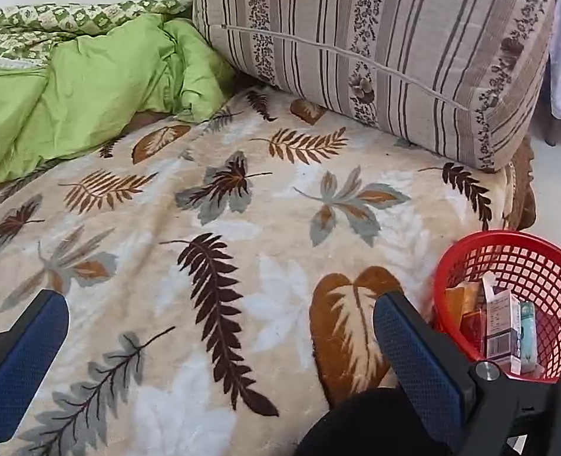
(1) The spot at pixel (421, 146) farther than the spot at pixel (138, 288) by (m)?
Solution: The spot at pixel (421, 146) is farther by 0.214 m.
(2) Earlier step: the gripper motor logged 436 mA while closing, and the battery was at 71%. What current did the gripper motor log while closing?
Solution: The gripper motor logged 436 mA while closing.
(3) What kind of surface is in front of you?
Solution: A beige blanket with a leaf pattern
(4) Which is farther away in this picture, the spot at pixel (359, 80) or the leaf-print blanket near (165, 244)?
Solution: I think the spot at pixel (359, 80).
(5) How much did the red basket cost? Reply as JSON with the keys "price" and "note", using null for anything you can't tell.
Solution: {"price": null, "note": "The photo doesn't show what the basket cost."}
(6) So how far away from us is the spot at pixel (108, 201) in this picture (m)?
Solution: I'd say 0.484 m.
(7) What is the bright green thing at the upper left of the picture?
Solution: A crumpled green cloth
